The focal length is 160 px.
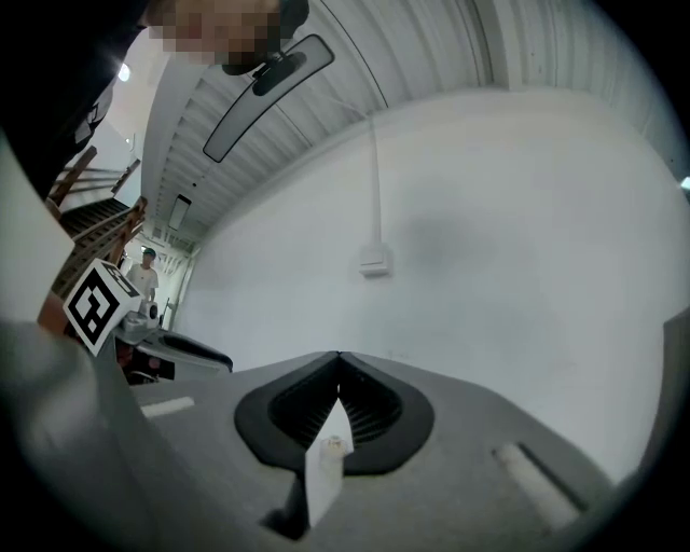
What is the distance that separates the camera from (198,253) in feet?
7.53

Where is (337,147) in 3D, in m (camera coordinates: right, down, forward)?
(-0.023, -0.842, 0.934)

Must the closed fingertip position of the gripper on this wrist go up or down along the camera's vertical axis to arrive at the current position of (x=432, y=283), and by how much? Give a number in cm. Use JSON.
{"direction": "up", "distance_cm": 2.6}

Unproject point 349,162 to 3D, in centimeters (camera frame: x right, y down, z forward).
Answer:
(4.6, -60.0, 78.5)

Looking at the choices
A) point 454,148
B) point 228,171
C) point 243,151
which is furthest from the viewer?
point 228,171

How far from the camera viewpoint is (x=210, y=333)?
1006 mm

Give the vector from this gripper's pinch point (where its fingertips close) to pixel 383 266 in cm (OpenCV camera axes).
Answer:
(12.1, -6.9, 33.1)

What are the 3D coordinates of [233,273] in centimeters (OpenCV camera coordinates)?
(-79.2, 0.4, 107.0)

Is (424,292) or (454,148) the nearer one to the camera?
(424,292)

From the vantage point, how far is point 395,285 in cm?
44.2

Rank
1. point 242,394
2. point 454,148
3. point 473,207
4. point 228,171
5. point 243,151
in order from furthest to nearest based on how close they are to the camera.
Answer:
1. point 228,171
2. point 243,151
3. point 454,148
4. point 473,207
5. point 242,394

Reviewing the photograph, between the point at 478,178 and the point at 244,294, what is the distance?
1204 mm

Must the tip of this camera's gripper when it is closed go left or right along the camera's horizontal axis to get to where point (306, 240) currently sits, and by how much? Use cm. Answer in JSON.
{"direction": "left", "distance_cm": 15.0}

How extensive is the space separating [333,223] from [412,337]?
20.30 inches

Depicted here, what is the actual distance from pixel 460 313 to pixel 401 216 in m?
0.34

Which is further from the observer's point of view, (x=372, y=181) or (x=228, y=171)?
(x=228, y=171)

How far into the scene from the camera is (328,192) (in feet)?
2.55

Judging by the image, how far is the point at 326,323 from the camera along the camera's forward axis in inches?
20.30

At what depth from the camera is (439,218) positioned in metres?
0.43

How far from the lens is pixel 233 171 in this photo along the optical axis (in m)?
1.47

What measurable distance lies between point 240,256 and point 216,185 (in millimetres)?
1432

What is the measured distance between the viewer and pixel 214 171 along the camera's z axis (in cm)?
143.8

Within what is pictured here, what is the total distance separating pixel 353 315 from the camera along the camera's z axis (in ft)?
1.57

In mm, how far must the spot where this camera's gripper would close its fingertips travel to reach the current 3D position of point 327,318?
429

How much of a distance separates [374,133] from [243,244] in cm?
119.8

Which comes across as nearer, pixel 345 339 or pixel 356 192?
pixel 345 339

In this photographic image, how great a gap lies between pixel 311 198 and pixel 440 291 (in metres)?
0.77
